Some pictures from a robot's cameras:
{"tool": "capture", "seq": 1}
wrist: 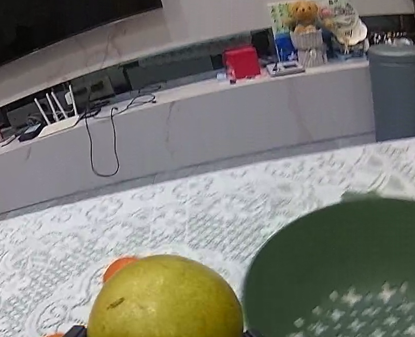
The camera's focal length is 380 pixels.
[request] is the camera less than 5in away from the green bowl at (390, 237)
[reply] no
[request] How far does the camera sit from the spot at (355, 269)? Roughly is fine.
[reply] Approximately 12in.
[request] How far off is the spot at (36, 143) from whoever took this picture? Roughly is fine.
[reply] Somewhere near 65in.
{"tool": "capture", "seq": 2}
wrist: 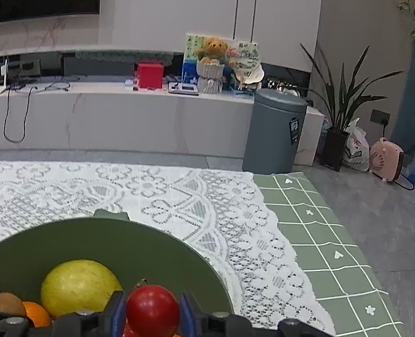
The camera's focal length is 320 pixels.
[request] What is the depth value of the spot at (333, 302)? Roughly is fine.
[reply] Somewhere near 13in.
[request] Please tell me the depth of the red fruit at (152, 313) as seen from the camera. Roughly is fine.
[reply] Approximately 5in.
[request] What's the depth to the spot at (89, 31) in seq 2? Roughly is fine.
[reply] 61in or so.
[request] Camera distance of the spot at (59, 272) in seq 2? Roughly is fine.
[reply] Somewhere near 9in.
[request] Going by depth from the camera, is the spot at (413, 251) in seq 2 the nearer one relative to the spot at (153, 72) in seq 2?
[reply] yes
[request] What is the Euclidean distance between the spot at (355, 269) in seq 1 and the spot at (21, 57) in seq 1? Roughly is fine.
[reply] Somewhere around 70in.
